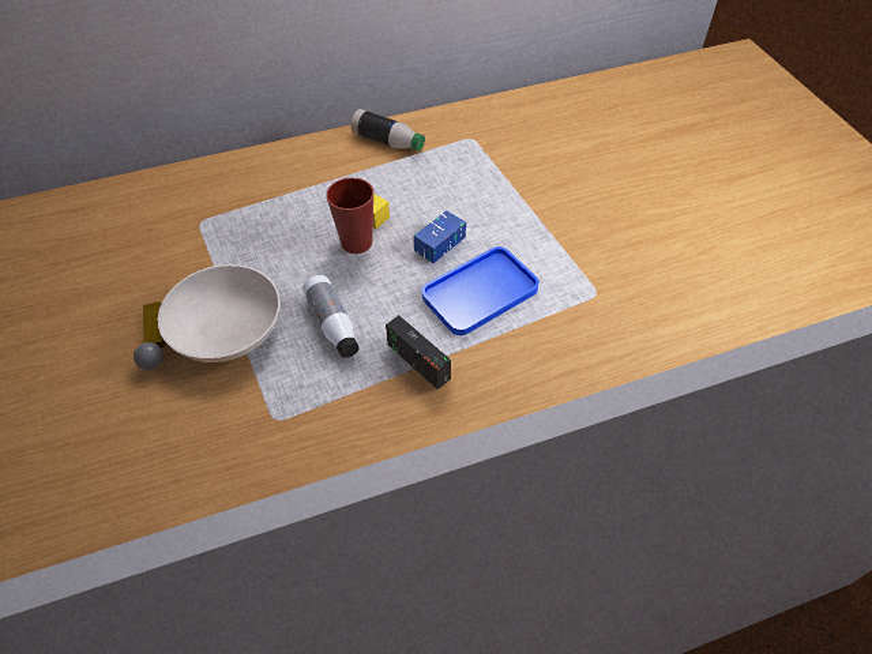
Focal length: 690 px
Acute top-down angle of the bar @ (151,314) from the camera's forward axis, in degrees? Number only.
15
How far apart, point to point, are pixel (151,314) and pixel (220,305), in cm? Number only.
10
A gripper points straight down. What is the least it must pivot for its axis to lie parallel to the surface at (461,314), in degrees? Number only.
90
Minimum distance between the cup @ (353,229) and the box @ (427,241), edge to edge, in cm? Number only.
7
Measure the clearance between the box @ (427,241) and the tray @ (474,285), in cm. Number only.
4
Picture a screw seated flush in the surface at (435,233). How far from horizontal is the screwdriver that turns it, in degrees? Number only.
90
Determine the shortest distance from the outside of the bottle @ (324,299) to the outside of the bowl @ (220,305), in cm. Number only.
4
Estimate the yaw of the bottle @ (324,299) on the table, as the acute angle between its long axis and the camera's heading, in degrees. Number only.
26
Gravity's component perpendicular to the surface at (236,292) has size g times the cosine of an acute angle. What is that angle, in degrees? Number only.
34
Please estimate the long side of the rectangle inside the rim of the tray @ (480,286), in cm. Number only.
16
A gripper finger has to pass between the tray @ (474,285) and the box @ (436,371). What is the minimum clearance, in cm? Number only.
6
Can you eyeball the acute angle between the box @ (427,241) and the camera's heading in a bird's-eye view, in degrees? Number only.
42
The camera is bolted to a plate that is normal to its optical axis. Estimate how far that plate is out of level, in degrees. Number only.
37
